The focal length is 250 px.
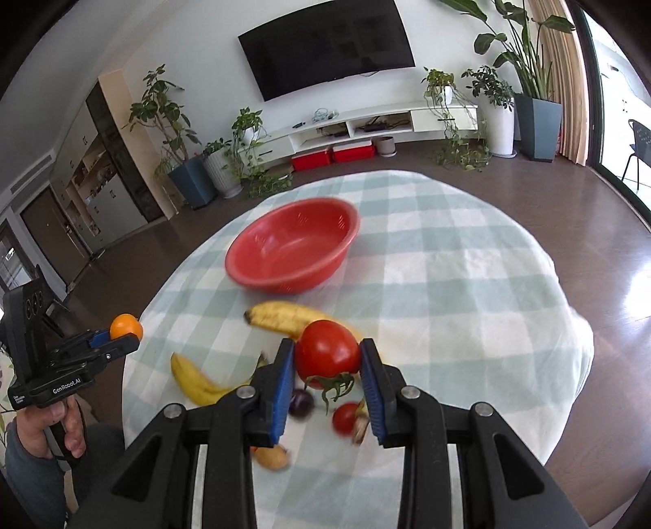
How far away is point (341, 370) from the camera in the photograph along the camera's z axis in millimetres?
103

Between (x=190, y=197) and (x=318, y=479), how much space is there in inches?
107.36

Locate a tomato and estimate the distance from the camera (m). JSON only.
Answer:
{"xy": [328, 348], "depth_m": 0.105}

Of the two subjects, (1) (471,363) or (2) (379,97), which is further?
(2) (379,97)

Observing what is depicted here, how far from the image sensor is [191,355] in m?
0.30

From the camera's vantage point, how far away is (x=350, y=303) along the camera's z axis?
0.28 m

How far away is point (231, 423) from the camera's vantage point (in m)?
0.06

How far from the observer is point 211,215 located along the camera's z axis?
2067 mm

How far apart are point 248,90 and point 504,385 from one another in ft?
8.22

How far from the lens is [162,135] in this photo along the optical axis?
2.03 m

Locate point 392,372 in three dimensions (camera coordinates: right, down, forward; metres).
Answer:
(0.026, 0.036, 0.094)

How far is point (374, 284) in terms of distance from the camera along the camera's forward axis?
29.1 cm

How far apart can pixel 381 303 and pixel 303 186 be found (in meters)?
0.42

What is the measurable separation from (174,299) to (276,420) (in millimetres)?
424

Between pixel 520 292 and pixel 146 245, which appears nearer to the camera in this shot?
pixel 520 292

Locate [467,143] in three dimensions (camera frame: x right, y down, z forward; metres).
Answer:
(1.052, -1.041, 1.435)

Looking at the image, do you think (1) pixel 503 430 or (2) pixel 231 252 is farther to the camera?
(2) pixel 231 252

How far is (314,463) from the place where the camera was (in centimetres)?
16.8
